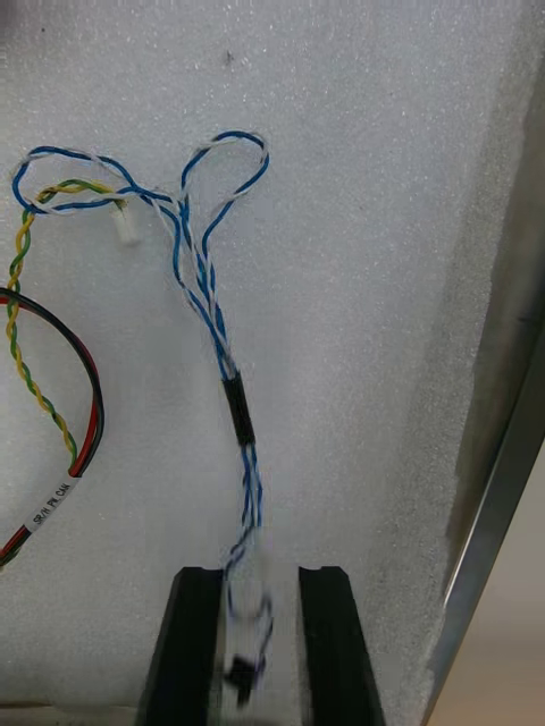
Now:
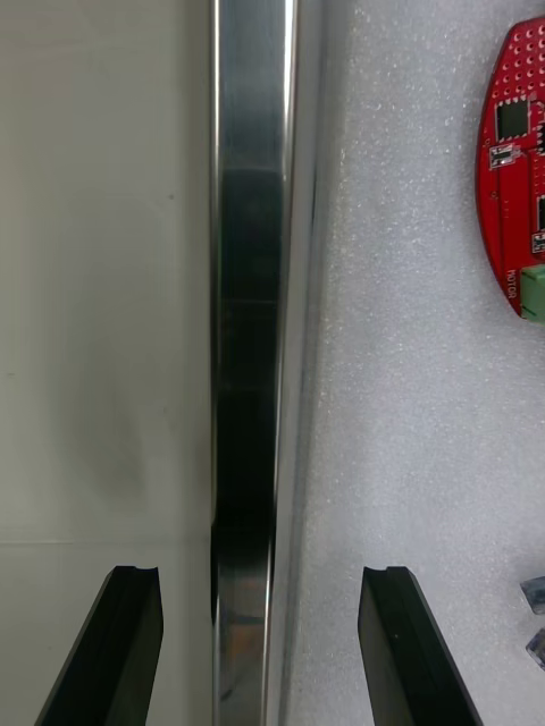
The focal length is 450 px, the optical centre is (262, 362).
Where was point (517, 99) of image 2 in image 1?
out of view
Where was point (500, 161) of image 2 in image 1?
out of view
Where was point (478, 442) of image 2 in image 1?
out of view
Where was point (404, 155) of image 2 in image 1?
out of view
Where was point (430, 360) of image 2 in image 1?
out of view
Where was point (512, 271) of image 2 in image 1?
out of view
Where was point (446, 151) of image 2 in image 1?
out of view
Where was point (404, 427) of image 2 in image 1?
out of view
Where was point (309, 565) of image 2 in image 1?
out of view
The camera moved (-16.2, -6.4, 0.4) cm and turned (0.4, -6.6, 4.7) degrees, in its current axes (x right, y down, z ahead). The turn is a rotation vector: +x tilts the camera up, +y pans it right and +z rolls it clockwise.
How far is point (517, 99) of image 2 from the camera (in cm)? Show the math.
Match in image 1: out of view, so can't triangulate
Estimated depth ~ 7.9 cm
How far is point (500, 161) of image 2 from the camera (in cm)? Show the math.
Match in image 1: out of view, so can't triangulate
Estimated depth ~ 8.3 cm
